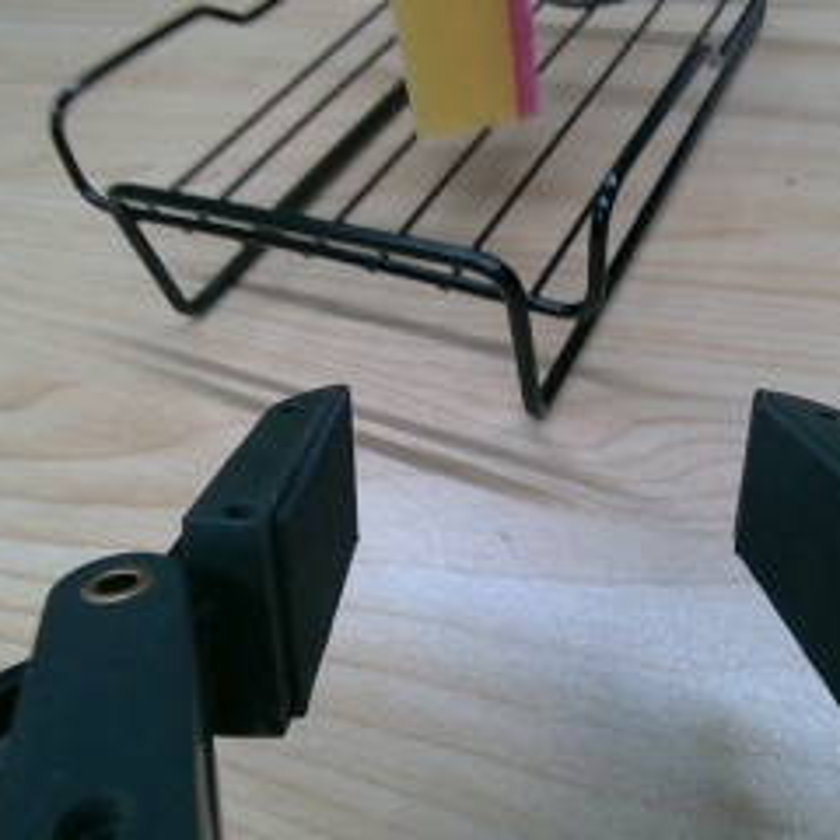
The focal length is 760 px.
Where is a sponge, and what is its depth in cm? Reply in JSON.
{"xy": [463, 61], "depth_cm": 17.2}
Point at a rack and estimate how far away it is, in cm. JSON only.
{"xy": [323, 239], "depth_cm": 15.1}
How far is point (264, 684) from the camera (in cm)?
7.3
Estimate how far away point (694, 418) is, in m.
0.165
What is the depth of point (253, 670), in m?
0.073
